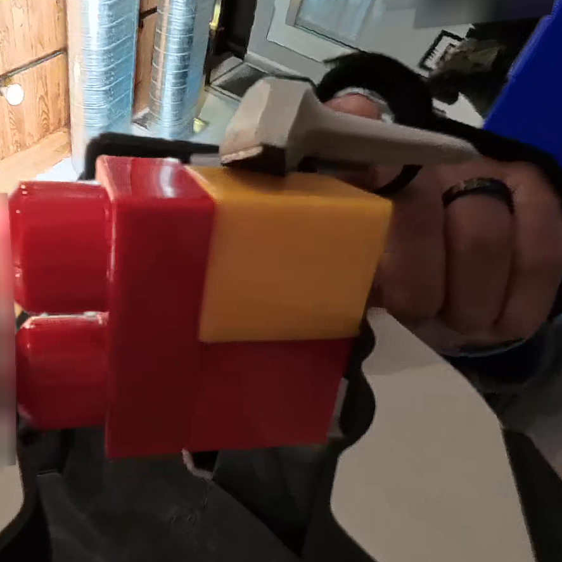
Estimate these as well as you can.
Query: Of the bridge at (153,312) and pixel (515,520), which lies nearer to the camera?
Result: pixel (515,520)
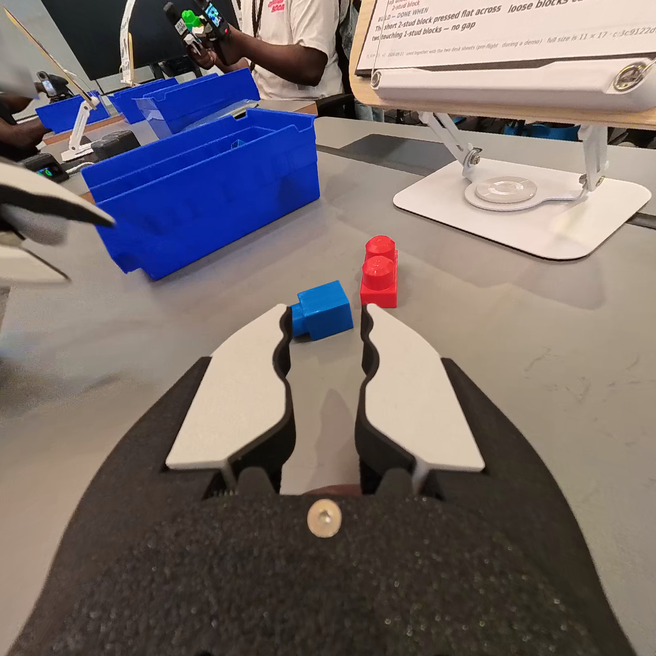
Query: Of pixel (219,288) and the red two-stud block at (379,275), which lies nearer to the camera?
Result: red two-stud block at (379,275)
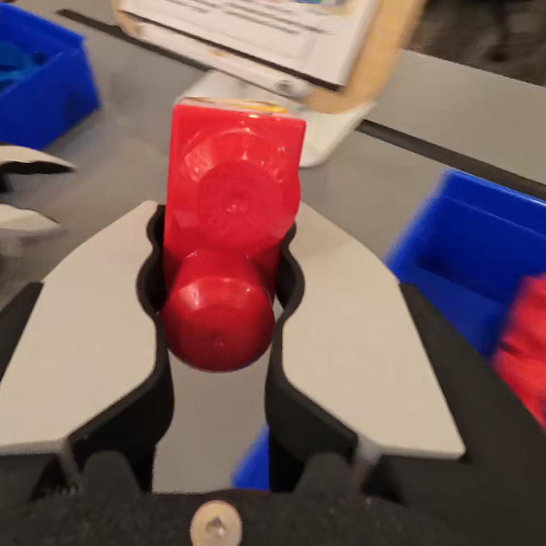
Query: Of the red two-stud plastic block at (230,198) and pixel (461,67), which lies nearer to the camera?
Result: red two-stud plastic block at (230,198)
